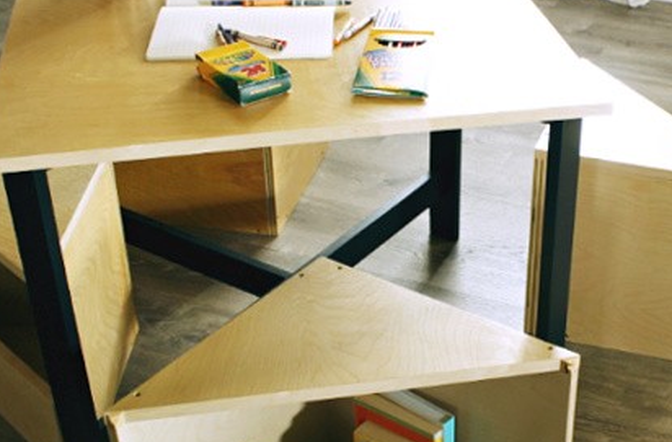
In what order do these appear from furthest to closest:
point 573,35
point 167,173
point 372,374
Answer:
point 573,35 → point 167,173 → point 372,374

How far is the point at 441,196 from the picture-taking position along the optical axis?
239 centimetres

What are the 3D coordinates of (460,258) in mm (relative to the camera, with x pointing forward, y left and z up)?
(2366, -250, -75)

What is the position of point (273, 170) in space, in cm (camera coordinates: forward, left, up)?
(239, 12, 10)

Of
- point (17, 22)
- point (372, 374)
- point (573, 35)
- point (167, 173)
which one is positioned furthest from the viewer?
point (573, 35)

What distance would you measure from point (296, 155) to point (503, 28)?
2.77 ft

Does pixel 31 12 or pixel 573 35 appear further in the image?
pixel 573 35

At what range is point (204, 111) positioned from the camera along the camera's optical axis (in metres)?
1.56

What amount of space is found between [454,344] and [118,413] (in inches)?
17.3

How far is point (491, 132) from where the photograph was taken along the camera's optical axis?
9.32 ft

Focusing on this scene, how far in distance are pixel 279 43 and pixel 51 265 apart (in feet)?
1.47

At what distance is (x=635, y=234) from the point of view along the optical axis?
197 cm

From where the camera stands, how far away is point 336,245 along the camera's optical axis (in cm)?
214

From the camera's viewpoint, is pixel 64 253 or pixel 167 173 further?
pixel 167 173

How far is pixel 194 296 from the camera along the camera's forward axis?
229cm

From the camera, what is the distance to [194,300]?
2.27 meters

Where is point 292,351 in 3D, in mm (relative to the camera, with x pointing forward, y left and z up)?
(1593, 58, -175)

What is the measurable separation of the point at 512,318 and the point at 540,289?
1.34ft

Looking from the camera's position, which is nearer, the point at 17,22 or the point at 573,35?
the point at 17,22

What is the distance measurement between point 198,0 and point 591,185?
2.30 ft

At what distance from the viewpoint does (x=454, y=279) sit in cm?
230

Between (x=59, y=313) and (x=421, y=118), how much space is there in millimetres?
546

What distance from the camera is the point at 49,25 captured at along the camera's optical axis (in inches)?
72.0
